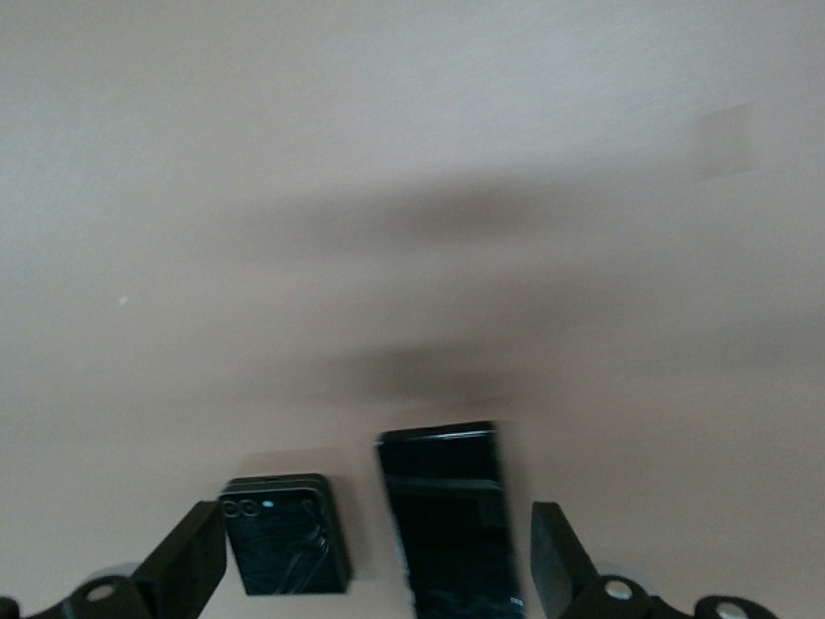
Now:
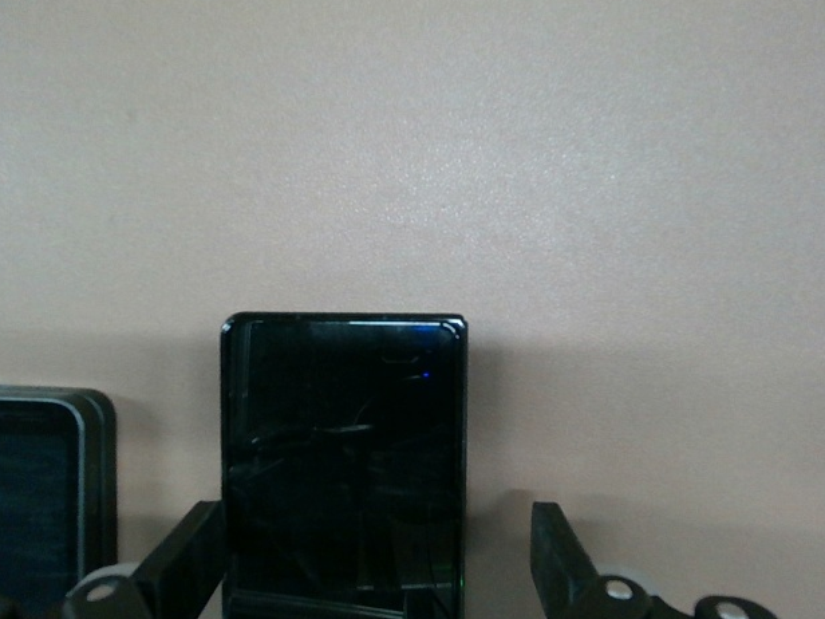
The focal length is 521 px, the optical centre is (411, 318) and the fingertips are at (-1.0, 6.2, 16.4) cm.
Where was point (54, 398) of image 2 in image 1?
[304, 486]
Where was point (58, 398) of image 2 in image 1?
[306, 486]
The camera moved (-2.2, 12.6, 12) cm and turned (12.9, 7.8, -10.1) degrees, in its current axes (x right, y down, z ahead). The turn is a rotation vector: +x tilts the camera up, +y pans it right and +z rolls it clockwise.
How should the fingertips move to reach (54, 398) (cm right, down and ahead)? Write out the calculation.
Match in image 1: (304, 486)
Lens distortion: small
Without the rotation = (304, 486) rotated by (-12.9, -7.8, 10.1) degrees = (168, 607)
Parallax in y = 607 - 398 = 209 px
Pixels from centre = 607 - 318 = 289 px
Depth = (focal length · move down - pixels from centre · move ahead) / parallax = (521 · 12.6 - 289 · 12) / 209 = (6564.6 - 3468) / 209 = 3096.6 / 209 = 14.8 cm
Right of the camera ≈ -10.3 cm
Down from the camera ≈ 2.3 cm
From the fingertips = (right, down, depth) - fingertips = (-10.3, 2.3, 14.8) - (-1.0, 6.2, 16.4) = (-9.3, -3.9, -1.6) cm
Between the fingers? no
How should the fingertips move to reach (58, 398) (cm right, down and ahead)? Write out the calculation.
Match in image 1: (306, 486)
Lens distortion: small
Without the rotation = (306, 486) rotated by (-12.9, -7.8, 10.1) degrees = (170, 607)
Parallax in y = 607 - 398 = 209 px
Pixels from centre = 607 - 318 = 289 px
Depth = (focal length · move down - pixels from centre · move ahead) / parallax = (521 · 12.6 - 289 · 12) / 209 = (6564.6 - 3468) / 209 = 3096.6 / 209 = 14.8 cm
Right of the camera ≈ -10.2 cm
Down from the camera ≈ 2.3 cm
From the fingertips = (right, down, depth) - fingertips = (-10.2, 2.3, 14.8) - (-1.0, 6.2, 16.4) = (-9.2, -3.9, -1.6) cm
Between the fingers? no
